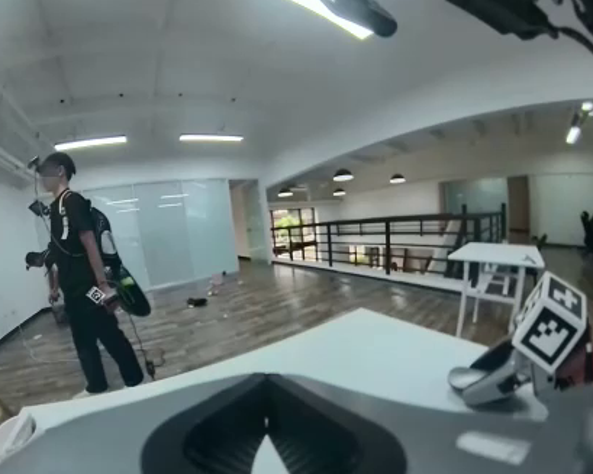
pixel (187, 200) observed depth: 4.17 metres
pixel (280, 354) camera distance: 0.38 metres
pixel (154, 181) camera range: 3.75 metres
pixel (212, 332) or pixel (152, 294) in front: Pixel (212, 332)
point-to-point distance pixel (187, 200)–pixel (152, 294): 2.02 metres
range to pixel (287, 86): 3.60 metres
pixel (341, 270) depth estimate: 3.75 metres
Euclidean pixel (280, 354)–pixel (154, 181): 4.53 metres
